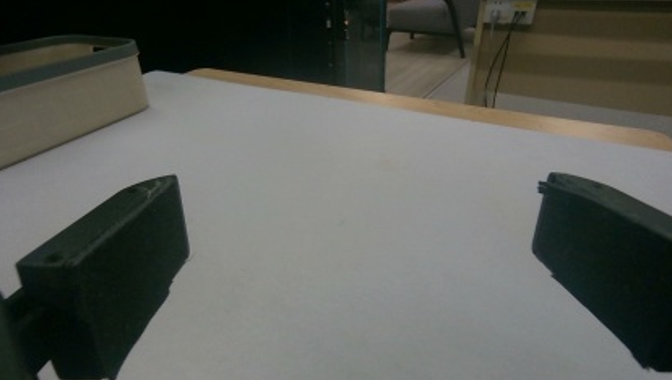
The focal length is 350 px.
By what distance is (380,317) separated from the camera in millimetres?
201

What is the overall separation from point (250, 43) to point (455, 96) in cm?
154.0

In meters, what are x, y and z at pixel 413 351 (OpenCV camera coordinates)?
(0.040, 0.084, 0.182)

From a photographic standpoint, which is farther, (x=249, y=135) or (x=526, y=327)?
(x=249, y=135)

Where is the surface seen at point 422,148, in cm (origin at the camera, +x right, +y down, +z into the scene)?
(9.0, -4.3, 36.5)

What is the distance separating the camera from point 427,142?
0.378 m

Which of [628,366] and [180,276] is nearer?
[628,366]

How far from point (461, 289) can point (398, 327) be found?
48 millimetres

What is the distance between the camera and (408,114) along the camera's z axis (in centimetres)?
44.3

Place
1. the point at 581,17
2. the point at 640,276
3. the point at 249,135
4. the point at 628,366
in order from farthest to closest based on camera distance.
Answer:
the point at 581,17 → the point at 249,135 → the point at 628,366 → the point at 640,276

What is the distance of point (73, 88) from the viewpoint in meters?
0.408

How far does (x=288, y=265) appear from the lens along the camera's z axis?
24.0 cm

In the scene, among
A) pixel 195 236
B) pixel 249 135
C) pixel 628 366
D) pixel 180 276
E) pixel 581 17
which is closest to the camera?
pixel 628 366

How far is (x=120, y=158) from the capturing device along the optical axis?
386 mm

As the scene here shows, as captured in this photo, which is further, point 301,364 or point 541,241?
point 301,364

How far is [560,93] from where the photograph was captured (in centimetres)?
135.1

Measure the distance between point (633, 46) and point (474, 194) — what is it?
1.348 m

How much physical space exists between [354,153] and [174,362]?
0.806ft

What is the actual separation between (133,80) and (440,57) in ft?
10.629

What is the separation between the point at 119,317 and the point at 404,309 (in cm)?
16.9

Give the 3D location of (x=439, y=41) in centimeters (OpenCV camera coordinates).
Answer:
(112.4, -161.9, 382.8)

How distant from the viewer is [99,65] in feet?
1.395

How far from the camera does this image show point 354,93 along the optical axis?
575mm
